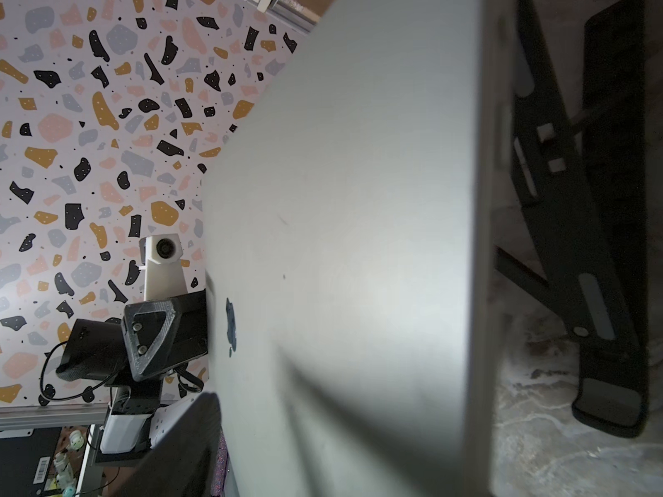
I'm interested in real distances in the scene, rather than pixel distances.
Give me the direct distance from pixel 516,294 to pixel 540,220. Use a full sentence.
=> Taking depth into account, pixel 516,294 and pixel 540,220 are 10.2 cm apart.
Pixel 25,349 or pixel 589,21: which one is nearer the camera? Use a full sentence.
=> Of pixel 25,349 and pixel 589,21, the lower depth value goes to pixel 589,21.
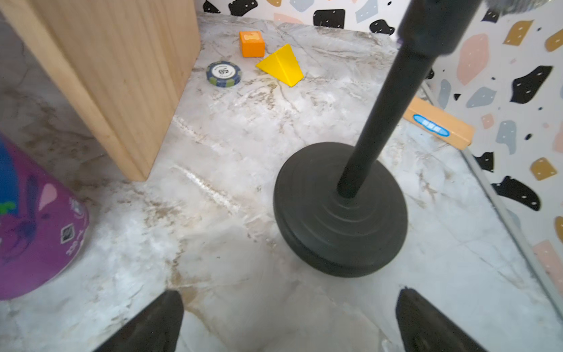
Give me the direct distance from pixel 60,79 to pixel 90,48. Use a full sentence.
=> Taking depth into account, pixel 60,79 and pixel 90,48 are 2.1 cm apart.
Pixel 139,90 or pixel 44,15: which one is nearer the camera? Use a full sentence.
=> Of pixel 139,90 and pixel 44,15, the lower depth value goes to pixel 44,15.
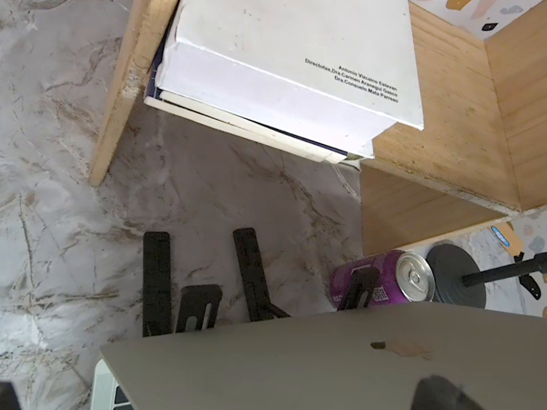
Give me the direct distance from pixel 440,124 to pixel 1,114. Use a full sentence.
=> Taking depth into account, pixel 440,124 and pixel 1,114 are 44.3 cm apart.
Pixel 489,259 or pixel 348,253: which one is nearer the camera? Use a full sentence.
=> Of pixel 489,259 and pixel 348,253, the lower depth value goes to pixel 348,253.
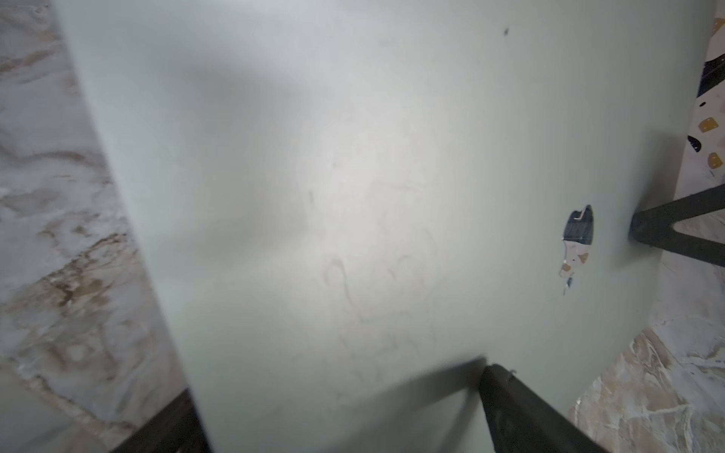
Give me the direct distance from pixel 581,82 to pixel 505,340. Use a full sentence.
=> Taking depth into account, pixel 581,82 and pixel 505,340 are 9.8 cm apart.
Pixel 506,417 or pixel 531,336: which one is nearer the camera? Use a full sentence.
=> Of pixel 506,417 and pixel 531,336, the lower depth value goes to pixel 506,417.
